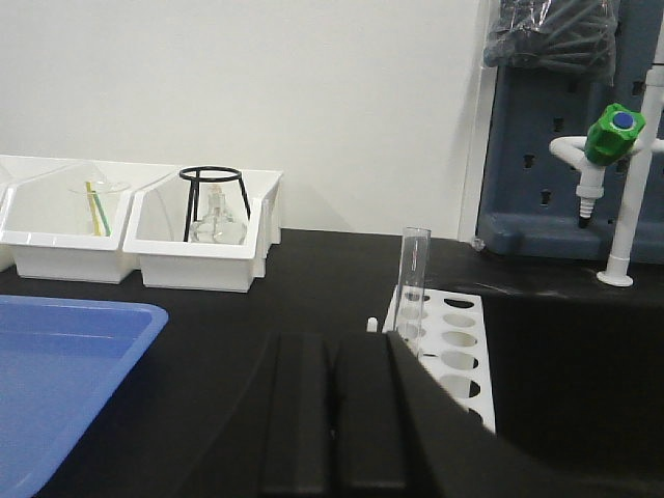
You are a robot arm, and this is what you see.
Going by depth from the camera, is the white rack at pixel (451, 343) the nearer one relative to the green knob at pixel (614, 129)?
yes
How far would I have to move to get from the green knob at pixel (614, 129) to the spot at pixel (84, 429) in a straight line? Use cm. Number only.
48.9
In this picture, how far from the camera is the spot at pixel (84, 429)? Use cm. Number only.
34.3
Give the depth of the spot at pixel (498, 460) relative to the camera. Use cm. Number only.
7.1
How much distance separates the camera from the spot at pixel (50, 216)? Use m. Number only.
0.692
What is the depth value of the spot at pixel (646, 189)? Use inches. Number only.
31.0
